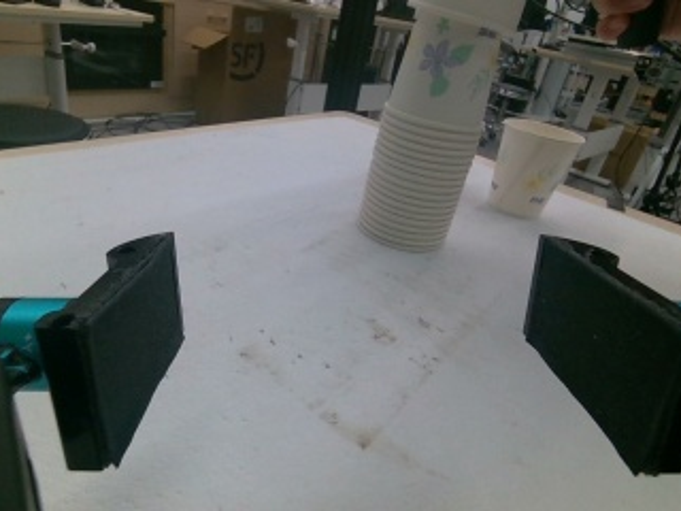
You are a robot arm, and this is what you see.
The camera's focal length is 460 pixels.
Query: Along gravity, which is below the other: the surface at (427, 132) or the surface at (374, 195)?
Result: surface at (374, 195)
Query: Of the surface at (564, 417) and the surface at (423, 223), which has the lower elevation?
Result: surface at (564, 417)
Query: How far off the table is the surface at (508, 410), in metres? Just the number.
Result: 0.000
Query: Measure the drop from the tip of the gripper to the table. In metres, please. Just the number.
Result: 0.094
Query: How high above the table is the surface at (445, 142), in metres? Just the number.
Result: 0.086
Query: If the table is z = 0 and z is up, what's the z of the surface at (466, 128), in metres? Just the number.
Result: 0.096
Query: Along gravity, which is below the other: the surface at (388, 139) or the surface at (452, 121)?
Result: surface at (388, 139)
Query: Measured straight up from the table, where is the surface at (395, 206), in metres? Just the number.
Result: 0.034
